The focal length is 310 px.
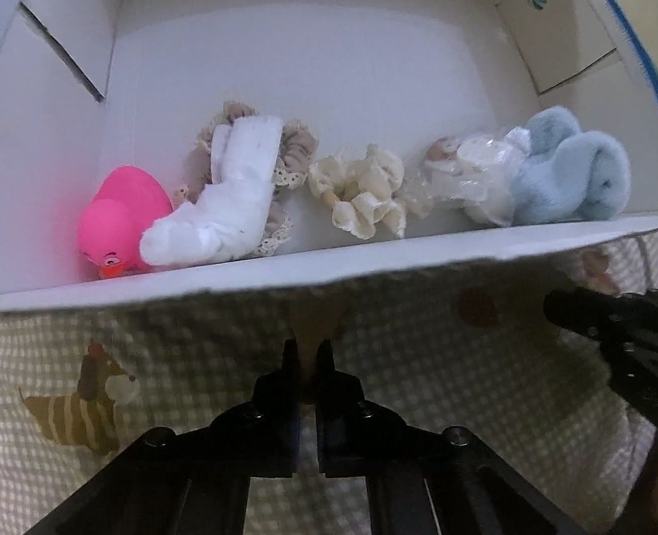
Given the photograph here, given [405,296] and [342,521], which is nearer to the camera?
[342,521]

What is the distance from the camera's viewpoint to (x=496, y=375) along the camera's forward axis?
0.453ft

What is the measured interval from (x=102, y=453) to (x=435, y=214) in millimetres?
200

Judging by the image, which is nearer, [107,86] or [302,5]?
[107,86]

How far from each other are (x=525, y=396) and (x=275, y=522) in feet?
0.452

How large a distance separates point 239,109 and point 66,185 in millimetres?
91

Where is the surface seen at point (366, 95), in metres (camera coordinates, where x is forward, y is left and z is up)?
(0.157, -0.023, 0.098)

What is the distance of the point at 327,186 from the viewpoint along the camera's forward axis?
0.141m

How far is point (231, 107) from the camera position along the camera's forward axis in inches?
5.27

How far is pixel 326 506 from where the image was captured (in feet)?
0.335

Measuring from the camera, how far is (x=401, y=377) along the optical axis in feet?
0.437

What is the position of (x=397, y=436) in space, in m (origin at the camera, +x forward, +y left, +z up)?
(0.067, -0.017, -0.041)

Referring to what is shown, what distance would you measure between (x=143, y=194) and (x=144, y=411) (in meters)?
0.094

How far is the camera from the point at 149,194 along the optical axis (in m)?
0.116

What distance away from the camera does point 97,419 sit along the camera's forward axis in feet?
0.307

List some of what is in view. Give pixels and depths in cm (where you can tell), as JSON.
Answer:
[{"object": "pink rubber duck", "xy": [118, 221], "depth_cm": 10.0}, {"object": "fluffy light-blue scrunchie", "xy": [566, 171]}, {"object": "cream scrunchie", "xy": [362, 194], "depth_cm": 12.8}, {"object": "white sock", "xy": [218, 206], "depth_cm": 10.8}, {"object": "beige scrunchie", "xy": [296, 151], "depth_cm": 13.6}]

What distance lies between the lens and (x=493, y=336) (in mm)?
148
